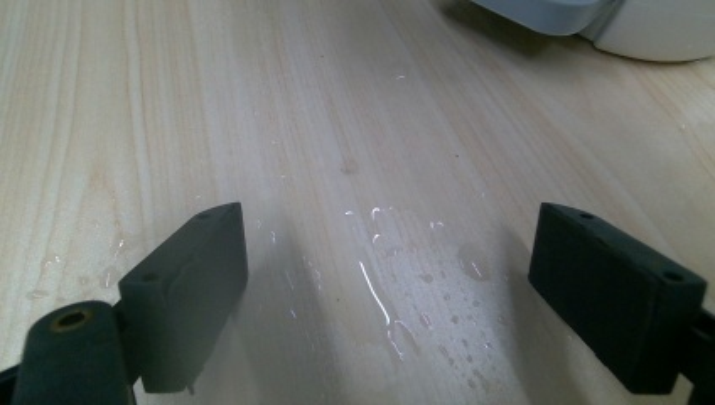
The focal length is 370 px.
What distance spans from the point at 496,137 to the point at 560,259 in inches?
2.28

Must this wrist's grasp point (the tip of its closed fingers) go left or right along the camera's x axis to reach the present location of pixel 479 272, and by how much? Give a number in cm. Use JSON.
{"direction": "right", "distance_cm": 2.5}

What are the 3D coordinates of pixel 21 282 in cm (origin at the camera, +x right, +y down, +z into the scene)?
(-9.3, 2.2, 10.1)

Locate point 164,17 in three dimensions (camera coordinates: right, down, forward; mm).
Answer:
(-84, -80, 158)

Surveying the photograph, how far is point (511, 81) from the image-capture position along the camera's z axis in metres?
0.138

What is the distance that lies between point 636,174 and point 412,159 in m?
0.073

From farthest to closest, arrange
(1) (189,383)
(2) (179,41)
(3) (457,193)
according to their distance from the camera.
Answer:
(2) (179,41), (3) (457,193), (1) (189,383)

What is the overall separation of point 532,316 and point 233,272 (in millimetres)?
76

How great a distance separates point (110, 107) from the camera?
133 millimetres

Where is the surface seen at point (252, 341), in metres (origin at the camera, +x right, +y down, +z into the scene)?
(-0.027, 0.036, 0.093)

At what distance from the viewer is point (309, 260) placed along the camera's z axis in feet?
0.340

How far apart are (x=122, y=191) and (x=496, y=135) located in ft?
0.407

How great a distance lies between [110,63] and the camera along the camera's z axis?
0.144 metres

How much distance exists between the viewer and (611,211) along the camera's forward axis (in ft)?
0.365

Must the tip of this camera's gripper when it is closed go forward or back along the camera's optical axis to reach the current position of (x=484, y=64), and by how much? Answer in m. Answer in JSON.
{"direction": "forward", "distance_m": 0.031}

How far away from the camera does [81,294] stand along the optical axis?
0.099 m

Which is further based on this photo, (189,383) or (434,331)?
(434,331)

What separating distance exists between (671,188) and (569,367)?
0.230ft

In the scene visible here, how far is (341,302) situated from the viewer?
3.85 inches

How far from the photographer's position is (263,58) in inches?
5.72

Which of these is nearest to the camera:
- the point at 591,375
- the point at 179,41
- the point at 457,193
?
the point at 591,375

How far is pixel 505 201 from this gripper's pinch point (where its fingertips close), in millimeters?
37

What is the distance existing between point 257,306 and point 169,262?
4.1 centimetres

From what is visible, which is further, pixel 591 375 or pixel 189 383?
pixel 591 375

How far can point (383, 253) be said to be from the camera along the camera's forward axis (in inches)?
4.12

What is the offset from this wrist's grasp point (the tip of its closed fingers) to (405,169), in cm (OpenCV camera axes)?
(0.7, -1.7, 0.7)

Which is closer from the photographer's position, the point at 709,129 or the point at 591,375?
the point at 591,375
